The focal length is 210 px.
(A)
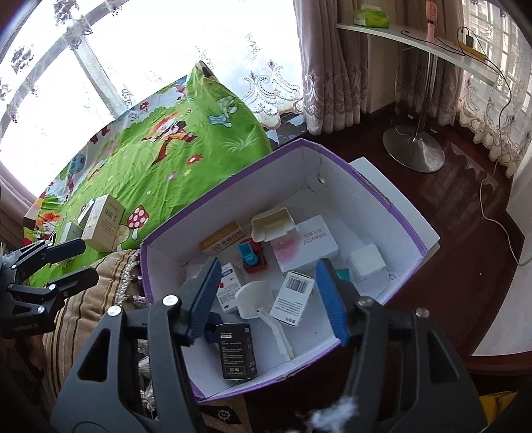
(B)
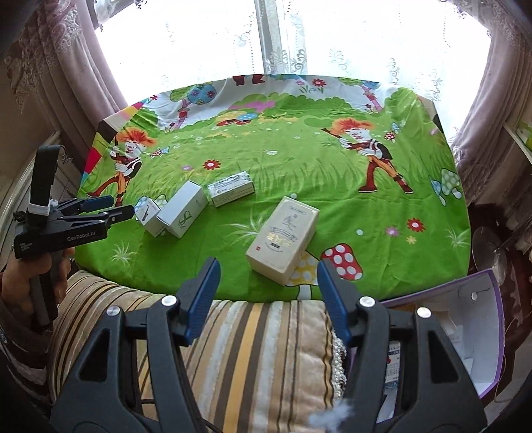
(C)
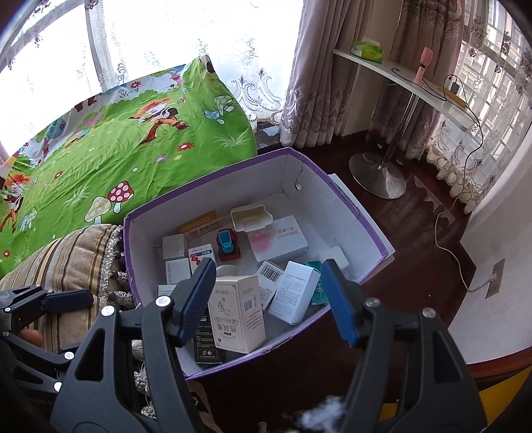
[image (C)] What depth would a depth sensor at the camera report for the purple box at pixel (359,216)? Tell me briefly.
Looks like 10.7 in.

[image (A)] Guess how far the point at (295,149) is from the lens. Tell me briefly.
I'd estimate 12.1 in.

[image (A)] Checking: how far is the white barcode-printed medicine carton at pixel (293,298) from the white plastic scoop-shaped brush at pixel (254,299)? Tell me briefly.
About 2.1 in.

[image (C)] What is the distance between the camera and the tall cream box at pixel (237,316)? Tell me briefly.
The camera is 8.3 in from the tall cream box at pixel (237,316).

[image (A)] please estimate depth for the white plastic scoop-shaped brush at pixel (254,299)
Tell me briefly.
10.2 in.

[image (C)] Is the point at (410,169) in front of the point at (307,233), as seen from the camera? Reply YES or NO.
NO.

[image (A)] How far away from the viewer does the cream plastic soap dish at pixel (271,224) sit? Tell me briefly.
Looks like 12.3 in.

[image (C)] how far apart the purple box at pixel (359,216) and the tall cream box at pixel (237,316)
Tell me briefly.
My estimate is 8.2 in.

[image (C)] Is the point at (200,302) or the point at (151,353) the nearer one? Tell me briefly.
The point at (151,353) sits closer.

